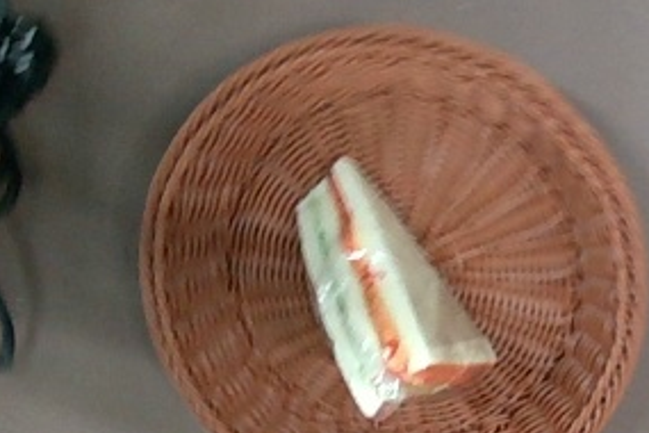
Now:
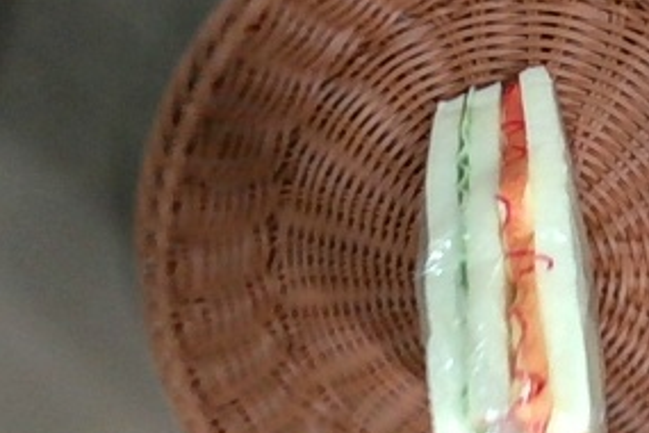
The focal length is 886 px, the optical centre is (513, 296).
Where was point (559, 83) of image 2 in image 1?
[361, 160]
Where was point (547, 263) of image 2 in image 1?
[380, 275]
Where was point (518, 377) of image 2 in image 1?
[383, 347]
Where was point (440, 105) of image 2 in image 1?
[299, 205]
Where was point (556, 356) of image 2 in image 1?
[400, 326]
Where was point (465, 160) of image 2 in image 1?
[322, 232]
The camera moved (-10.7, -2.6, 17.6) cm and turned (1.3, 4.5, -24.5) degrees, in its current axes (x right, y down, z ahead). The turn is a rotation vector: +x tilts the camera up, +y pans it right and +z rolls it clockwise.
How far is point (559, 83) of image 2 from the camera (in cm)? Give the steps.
Match in image 1: (361, 160)
Lens distortion: small
Corrected for the turn = (361, 160) rotated by (-1.3, -4.5, 24.5) degrees = (358, 112)
Parallax in x = 358 − 559 = -201 px
Pixels from centre = 358 − 513 = -155 px
Depth = (focal length × move right − pixels from centre × move ahead) / parallax = (886 × (-10.7) − (-155) × 17.6) / (-201) = (-9480.2 − (-2728)) / (-201) = -6752.2 / (-201) = 33.6 cm
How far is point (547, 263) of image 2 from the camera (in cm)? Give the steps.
Match in image 1: (380, 275)
Lens distortion: small
Corrected for the turn = (380, 275) rotated by (-1.3, -4.5, 24.5) degrees = (327, 226)
Parallax in x = 327 − 547 = -220 px
Pixels from centre = 327 − 513 = -186 px
Depth = (focal length × move right − pixels from centre × move ahead) / parallax = (886 × (-10.7) − (-186) × 17.6) / (-220) = (-9480.2 − (-3273.6)) / (-220) = -6206.6 / (-220) = 28.2 cm
